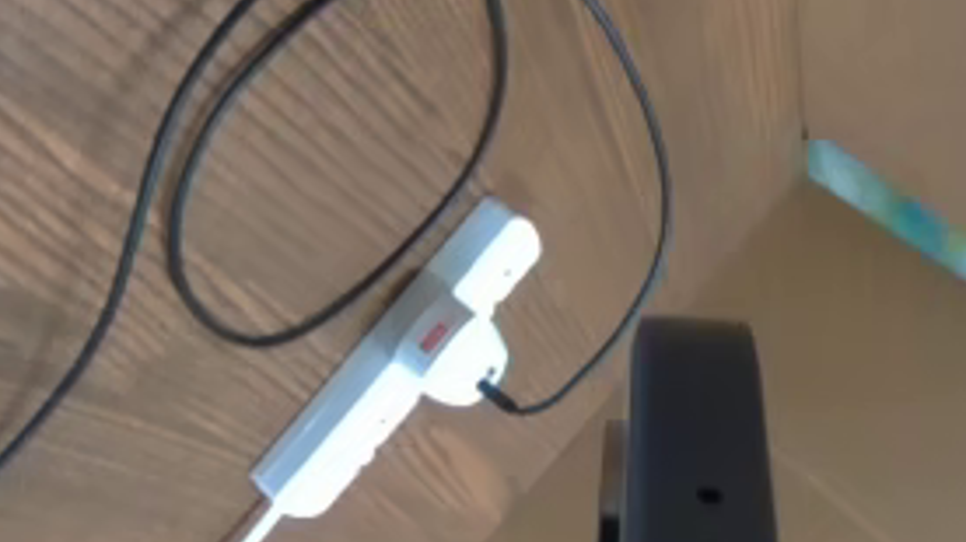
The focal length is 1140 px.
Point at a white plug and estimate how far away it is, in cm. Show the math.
Position in the image: (428, 354)
Opposite edges: (298, 516), (537, 232)
Size in pixels = sqrt((537 - 298)^2 + (516 - 232)^2) = 371 px
Real size: about 20.7 cm
Depth = focal length * real size / size in pixels = 1140 * 20.7 / 371 = 63.6 cm
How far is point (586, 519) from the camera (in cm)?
96.9
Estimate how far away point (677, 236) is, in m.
0.866
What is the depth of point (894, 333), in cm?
93.8
